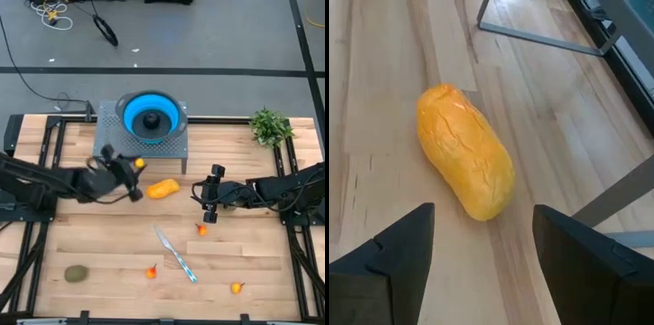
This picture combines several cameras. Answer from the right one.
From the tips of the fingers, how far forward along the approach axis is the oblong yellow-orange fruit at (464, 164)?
0.105 m along the approach axis.

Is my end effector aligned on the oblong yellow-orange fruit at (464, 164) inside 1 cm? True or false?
false

